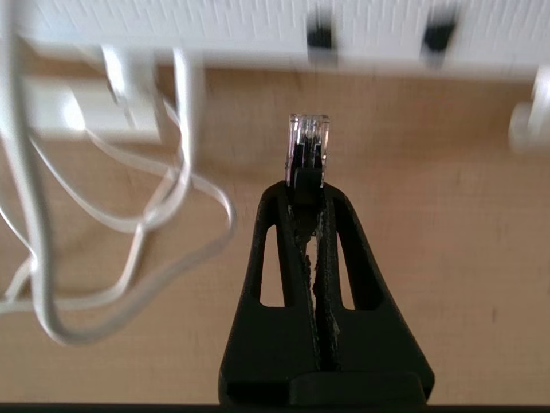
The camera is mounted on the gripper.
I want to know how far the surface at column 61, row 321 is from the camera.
19.0 cm.
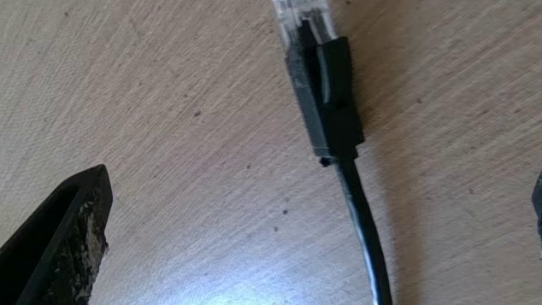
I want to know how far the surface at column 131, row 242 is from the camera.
22.0 cm.
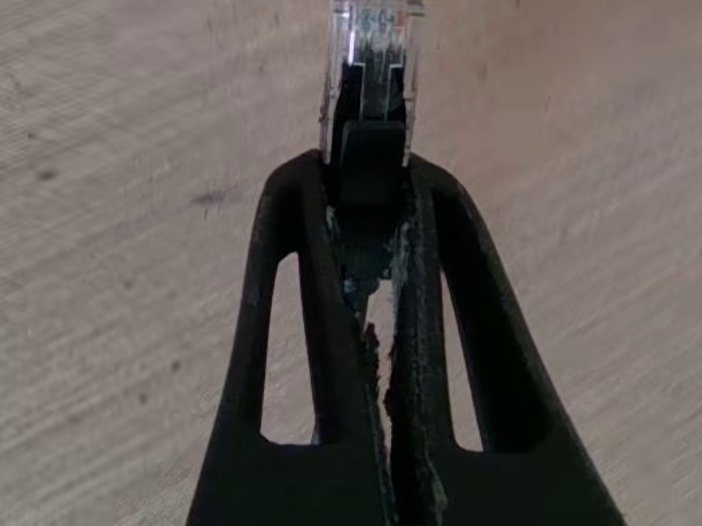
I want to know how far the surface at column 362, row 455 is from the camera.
8.5 cm.
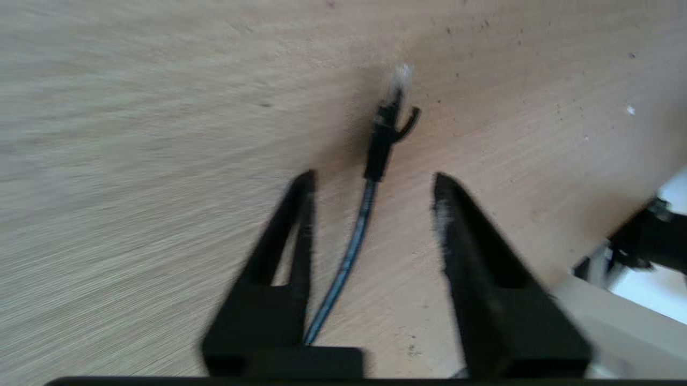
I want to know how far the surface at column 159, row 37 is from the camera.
9.6 cm.
